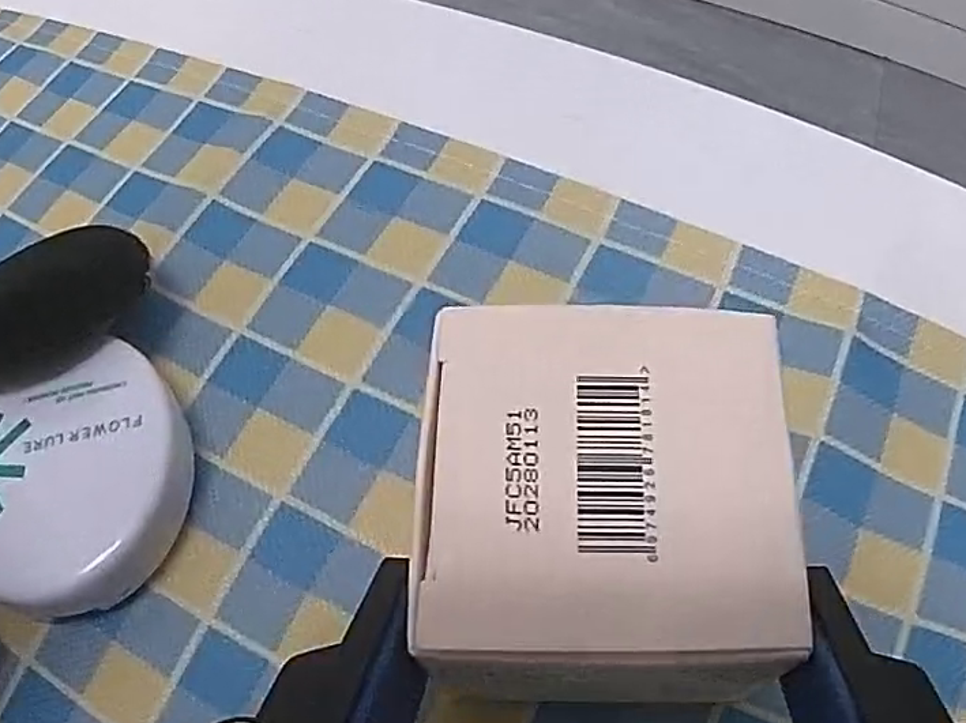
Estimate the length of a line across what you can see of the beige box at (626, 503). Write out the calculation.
Real size ~ 5.0 cm
Edges: (416, 503), (797, 503)
Size in pixels = 797 - 416 = 381 px
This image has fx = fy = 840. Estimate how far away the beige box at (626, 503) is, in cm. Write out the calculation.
Distance = focal length * real size / size in pixels = 840 * 5.0 / 381 = 11.0 cm
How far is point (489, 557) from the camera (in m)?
0.102
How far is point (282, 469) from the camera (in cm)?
15.0
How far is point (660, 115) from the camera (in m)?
0.205
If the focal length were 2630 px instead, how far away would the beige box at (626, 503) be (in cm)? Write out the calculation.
Distance = focal length * real size / size in pixels = 2630 * 5.0 / 381 = 34.5 cm
